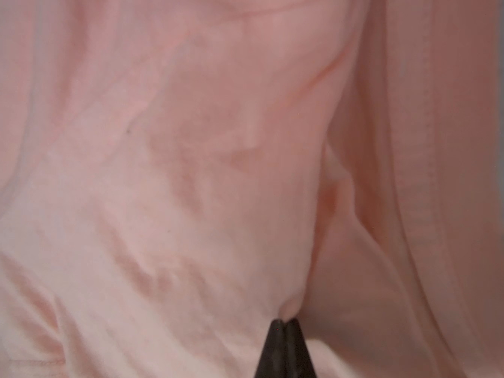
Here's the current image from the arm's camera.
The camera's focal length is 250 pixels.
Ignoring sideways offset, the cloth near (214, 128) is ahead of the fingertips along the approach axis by 13 millimetres.
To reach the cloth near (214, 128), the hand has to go left.
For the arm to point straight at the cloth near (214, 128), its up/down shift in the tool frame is 69 millimetres up.
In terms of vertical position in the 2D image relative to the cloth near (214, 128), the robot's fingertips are further down.
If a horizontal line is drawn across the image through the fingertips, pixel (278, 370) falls below it.
